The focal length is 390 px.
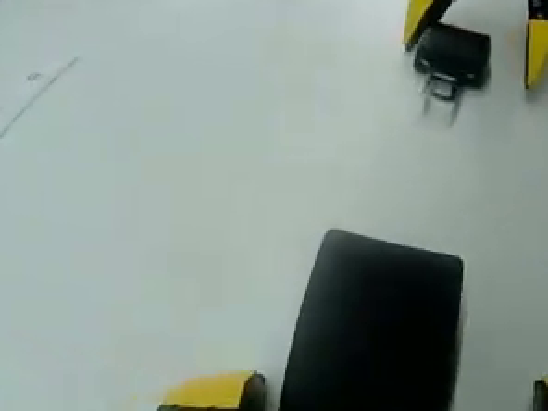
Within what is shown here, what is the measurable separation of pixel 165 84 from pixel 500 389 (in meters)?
0.27

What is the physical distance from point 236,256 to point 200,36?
21.9 centimetres

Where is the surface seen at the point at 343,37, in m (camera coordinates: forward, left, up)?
(0.284, -0.049, 0.132)

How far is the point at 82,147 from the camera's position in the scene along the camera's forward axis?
23.3 cm

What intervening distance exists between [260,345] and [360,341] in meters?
0.05

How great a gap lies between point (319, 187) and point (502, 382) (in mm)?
121

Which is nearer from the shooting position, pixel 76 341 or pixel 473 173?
pixel 76 341

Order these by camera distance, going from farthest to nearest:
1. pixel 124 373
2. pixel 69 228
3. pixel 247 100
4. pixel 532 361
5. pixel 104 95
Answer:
pixel 104 95 → pixel 247 100 → pixel 69 228 → pixel 124 373 → pixel 532 361

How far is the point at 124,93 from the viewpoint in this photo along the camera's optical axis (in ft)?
0.87

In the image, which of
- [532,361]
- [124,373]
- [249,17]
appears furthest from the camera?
[249,17]

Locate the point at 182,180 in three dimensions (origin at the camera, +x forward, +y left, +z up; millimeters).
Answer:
(203, 49, 12)

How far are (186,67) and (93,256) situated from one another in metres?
0.16

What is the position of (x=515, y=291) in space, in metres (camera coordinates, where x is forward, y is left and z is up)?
(0.139, -0.100, -0.038)

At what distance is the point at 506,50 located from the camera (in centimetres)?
26.3

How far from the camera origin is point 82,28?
36.7cm

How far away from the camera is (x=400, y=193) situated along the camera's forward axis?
181 mm

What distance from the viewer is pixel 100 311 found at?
160 millimetres

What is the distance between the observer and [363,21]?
30.3cm

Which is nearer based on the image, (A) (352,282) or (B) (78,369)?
(A) (352,282)

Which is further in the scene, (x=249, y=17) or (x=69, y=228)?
(x=249, y=17)

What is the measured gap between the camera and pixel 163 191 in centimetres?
19.9

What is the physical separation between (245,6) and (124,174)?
22.1cm

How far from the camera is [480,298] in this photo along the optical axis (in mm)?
140
